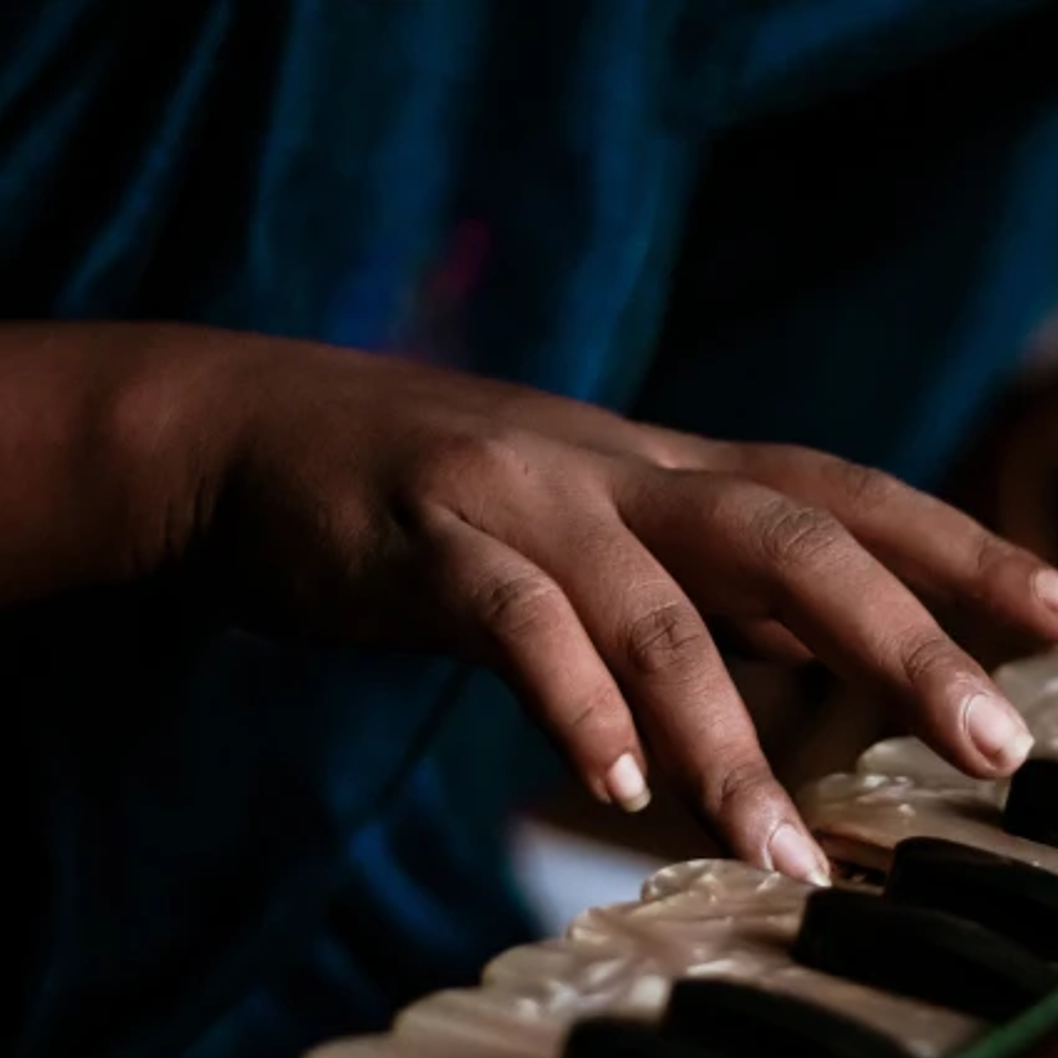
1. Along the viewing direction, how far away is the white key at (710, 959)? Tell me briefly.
22.5 inches, roughly.
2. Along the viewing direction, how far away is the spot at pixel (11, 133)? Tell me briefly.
29.5 inches, roughly.
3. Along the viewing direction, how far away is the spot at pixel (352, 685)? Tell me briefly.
32.6 inches, roughly.
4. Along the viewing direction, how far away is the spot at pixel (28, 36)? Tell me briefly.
29.3 inches, roughly.
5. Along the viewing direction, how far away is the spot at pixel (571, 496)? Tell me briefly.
24.2 inches, roughly.
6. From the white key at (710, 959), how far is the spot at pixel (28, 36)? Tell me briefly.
About 11.9 inches.
